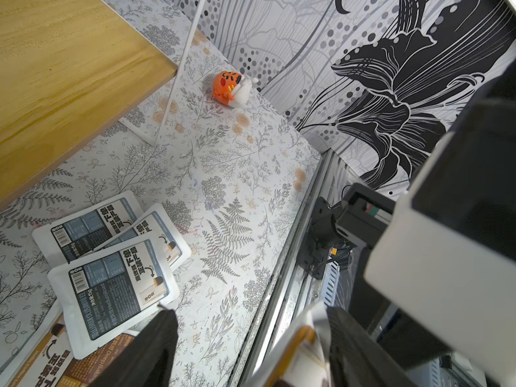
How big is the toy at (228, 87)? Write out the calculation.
True span ≈ 8.7 cm
Edges: (213, 83), (249, 94)
Span in pixels = √((249 - 213)² + (94 - 83)²) = 38 px
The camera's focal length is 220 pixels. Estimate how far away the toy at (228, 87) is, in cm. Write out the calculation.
Distance = focal length × true span / span in pixels = 220 × 8.7 / 38 = 50.4 cm
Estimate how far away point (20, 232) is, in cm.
27.4
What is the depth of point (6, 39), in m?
0.196
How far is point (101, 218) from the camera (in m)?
0.314
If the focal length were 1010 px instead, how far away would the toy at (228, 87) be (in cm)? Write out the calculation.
Distance = focal length × true span / span in pixels = 1010 × 8.7 / 38 = 231.2 cm
